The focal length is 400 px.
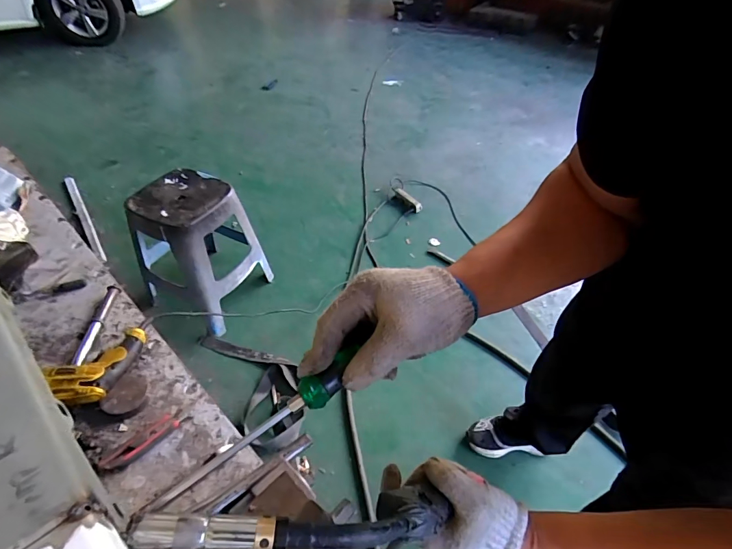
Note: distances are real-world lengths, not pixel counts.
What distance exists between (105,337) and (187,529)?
0.74 m

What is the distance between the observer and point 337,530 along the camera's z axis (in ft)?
1.01

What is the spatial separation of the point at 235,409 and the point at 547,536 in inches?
46.31

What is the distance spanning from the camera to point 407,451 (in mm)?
1251

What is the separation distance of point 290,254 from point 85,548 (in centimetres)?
160.9

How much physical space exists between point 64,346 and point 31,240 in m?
0.42

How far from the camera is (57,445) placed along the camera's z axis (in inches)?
10.69

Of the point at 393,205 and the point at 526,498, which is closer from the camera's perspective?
the point at 526,498

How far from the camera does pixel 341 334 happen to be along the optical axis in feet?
1.09

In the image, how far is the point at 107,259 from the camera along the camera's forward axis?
1824 mm

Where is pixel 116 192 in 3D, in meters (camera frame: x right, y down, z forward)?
(-1.313, -0.435, 2.113)

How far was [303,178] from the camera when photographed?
2236 millimetres

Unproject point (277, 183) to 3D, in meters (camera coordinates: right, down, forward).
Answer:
(-0.490, -0.510, 2.237)

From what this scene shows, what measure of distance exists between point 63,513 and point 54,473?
0.03 metres

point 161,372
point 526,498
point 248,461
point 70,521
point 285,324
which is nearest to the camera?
point 70,521

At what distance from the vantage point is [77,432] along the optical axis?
72.0 centimetres

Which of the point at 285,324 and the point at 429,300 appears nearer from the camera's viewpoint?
the point at 429,300

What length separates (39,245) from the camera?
107.0cm

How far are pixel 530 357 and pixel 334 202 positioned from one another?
1.22 m

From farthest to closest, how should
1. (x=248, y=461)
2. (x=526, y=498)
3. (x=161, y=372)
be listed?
(x=526, y=498), (x=161, y=372), (x=248, y=461)

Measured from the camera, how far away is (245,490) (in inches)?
25.15

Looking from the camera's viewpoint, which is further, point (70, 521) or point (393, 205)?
point (393, 205)

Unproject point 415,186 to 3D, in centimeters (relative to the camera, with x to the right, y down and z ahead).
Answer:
(27.6, -48.5, 220.8)
